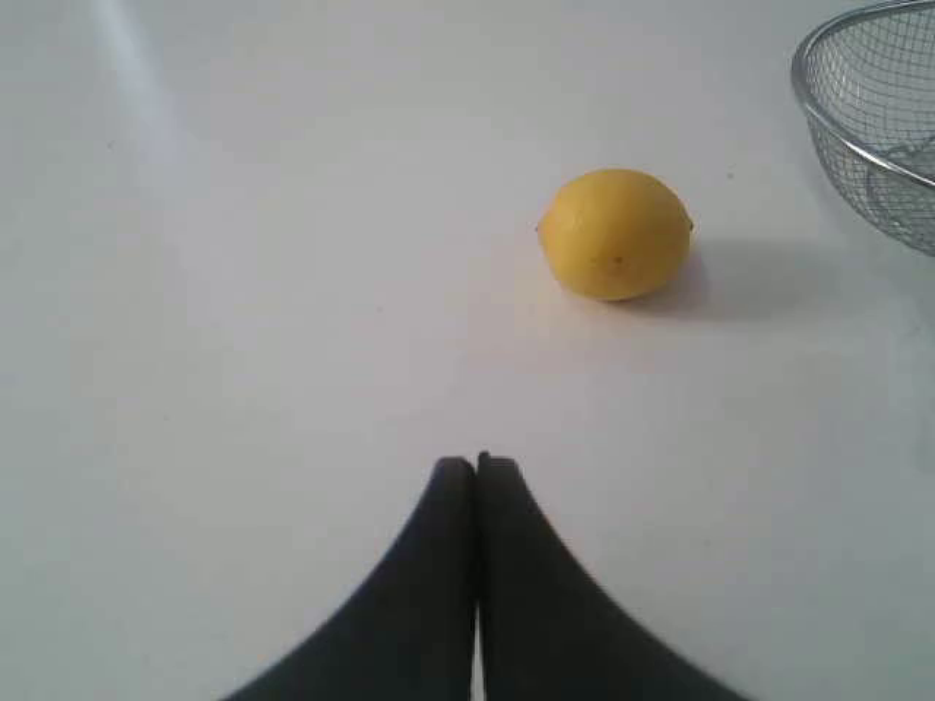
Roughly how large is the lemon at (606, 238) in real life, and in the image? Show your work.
Real span ≈ 6.0 cm
Opposite edges: (547, 262), (684, 207)
Span in the image = √((684 - 547)² + (262 - 207)²) = 148 px
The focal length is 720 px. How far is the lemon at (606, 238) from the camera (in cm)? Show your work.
Distance = focal length · real span / span in the image = 720 · 6.0 / 148 = 29.2 cm
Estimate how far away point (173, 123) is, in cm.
45.3
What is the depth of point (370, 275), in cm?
34.0
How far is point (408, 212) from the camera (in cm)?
37.6
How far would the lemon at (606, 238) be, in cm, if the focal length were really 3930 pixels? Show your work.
Distance = focal length · real span / span in the image = 3930 · 6.0 / 148 = 159.3 cm
